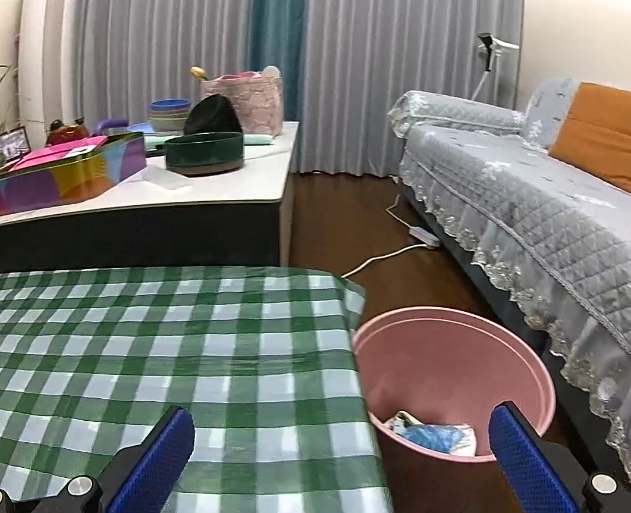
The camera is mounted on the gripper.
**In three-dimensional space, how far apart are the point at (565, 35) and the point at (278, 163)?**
1928 mm

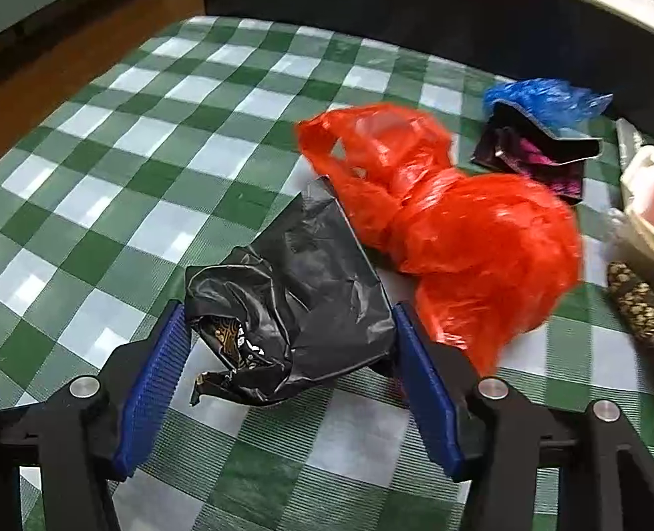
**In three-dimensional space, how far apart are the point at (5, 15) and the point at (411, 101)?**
1132 mm

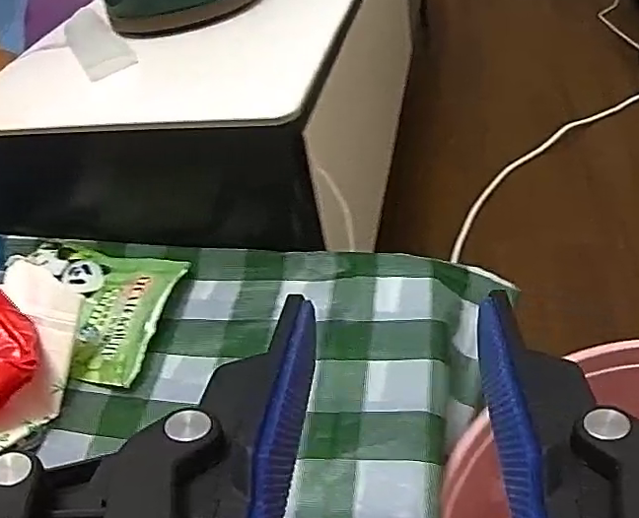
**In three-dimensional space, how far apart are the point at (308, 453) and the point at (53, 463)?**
139 mm

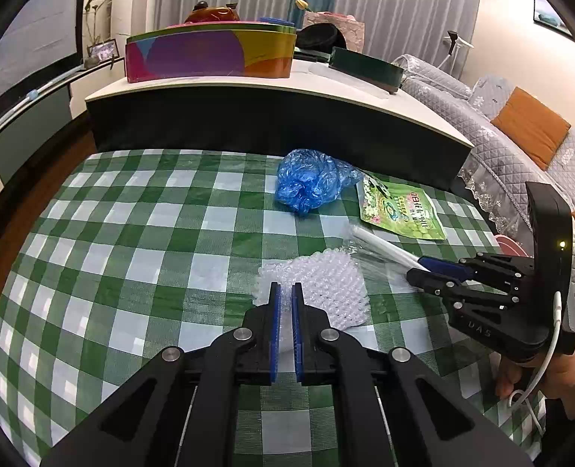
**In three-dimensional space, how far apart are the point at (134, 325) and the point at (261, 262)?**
117 mm

